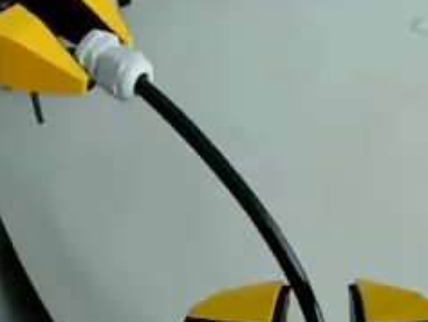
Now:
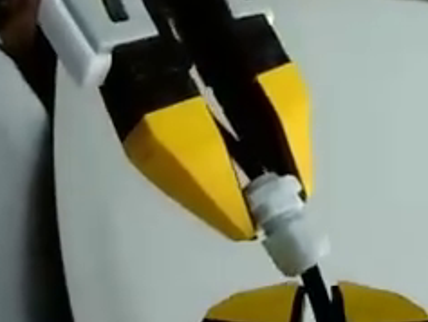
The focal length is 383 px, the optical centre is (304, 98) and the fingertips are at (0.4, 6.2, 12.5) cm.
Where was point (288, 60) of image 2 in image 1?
out of view
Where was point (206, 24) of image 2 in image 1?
out of view
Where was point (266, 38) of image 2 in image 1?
out of view
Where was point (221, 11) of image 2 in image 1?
out of view
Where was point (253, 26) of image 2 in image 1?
out of view
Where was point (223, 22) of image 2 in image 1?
out of view
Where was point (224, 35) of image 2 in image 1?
out of view
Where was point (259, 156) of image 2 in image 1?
[77, 31]
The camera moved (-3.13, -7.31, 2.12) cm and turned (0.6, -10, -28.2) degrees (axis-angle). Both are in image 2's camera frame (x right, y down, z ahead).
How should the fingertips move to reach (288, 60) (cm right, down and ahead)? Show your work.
In image 1: out of view, so can't triangulate
Depth by eye ≈ 14.1 cm
Right of the camera = (x - centre x) × depth / focal length = (288 - 304) × 14.1 / 383 = -0.6 cm
Down from the camera = (y - centre y) × depth / focal length = (60 - 98) × 14.1 / 383 = -1.4 cm
From the fingertips = (right, down, depth) - fingertips = (-0.6, -1.4, 14.1) - (0.4, 6.2, 12.5) = (-1.0, -7.6, 1.6) cm
Is that point where the fingertips would close? no
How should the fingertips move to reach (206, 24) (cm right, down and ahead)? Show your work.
In image 1: out of view, so can't triangulate
Depth by eye ≈ 13.5 cm
Right of the camera ≈ -3.6 cm
Down from the camera ≈ -2.7 cm
From the fingertips = (right, down, depth) - fingertips = (-3.6, -2.7, 13.5) - (0.4, 6.2, 12.5) = (-4.0, -8.9, 1.0) cm
Is that point where the fingertips would close? no
